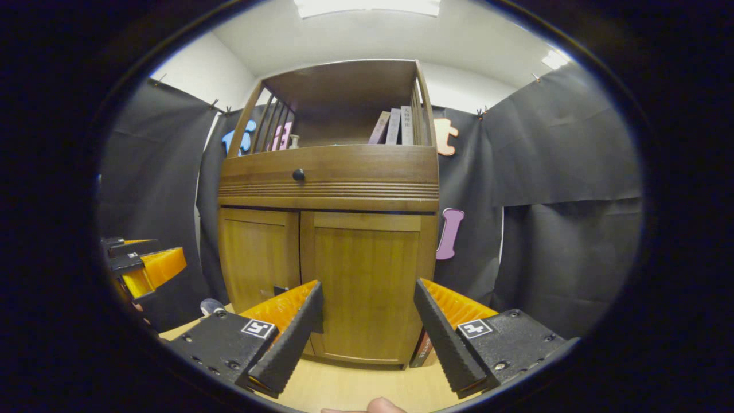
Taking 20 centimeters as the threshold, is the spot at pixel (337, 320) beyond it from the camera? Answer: Yep
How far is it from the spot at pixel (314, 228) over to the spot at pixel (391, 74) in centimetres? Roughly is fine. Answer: 67 centimeters
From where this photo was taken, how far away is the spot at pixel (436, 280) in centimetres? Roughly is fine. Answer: 95 centimeters
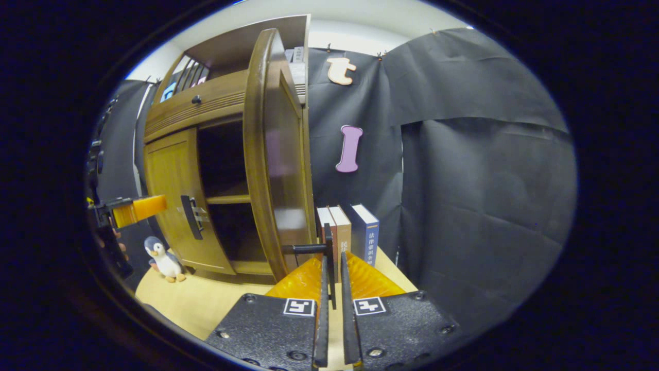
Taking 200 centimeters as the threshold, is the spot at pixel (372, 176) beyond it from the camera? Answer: Nope
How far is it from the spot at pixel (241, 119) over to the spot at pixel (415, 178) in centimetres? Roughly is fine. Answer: 90 centimeters
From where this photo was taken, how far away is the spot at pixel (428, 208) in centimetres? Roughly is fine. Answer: 72 centimeters
